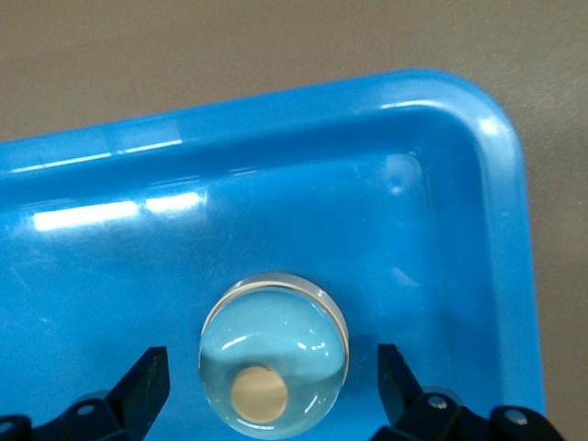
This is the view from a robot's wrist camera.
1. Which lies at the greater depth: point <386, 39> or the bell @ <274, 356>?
point <386, 39>
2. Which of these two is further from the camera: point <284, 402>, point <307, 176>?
point <307, 176>
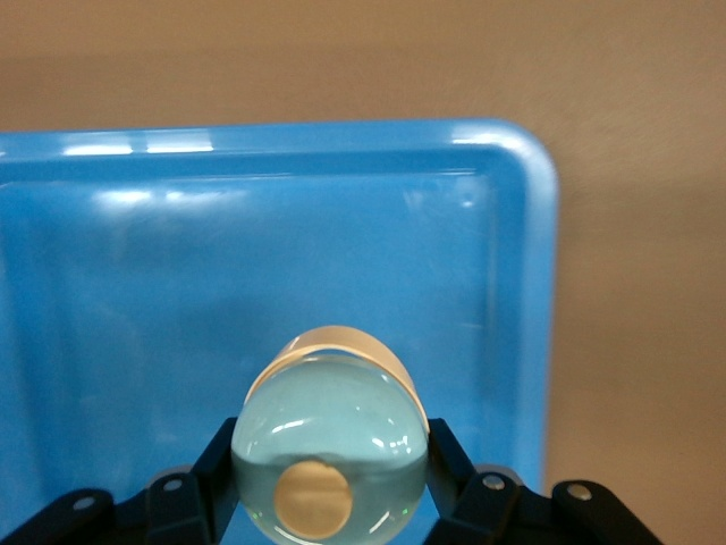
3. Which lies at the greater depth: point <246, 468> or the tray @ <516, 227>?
the tray @ <516, 227>
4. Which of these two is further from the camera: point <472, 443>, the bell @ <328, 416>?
point <472, 443>
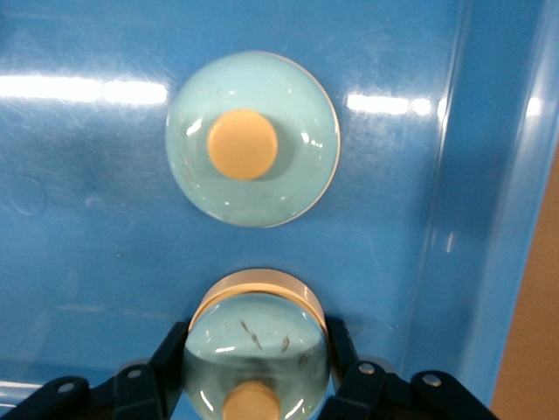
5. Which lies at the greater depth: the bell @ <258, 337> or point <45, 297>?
point <45, 297>
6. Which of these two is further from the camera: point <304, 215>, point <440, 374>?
point <304, 215>
